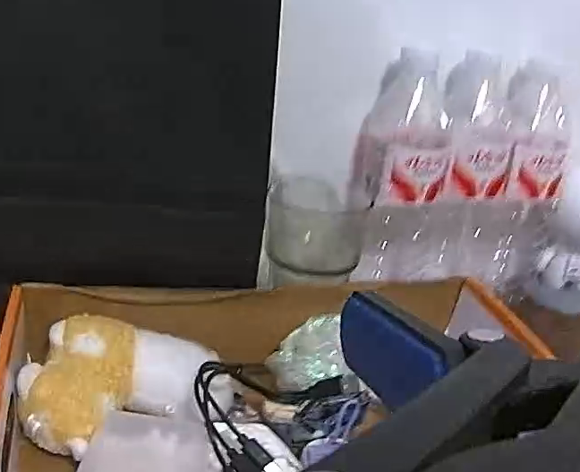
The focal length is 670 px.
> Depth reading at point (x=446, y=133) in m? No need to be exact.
Roughly 0.54 m from the viewpoint.
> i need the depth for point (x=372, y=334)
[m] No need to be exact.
Around 0.13 m.
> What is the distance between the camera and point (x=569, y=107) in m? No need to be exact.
I'd estimate 0.61 m.
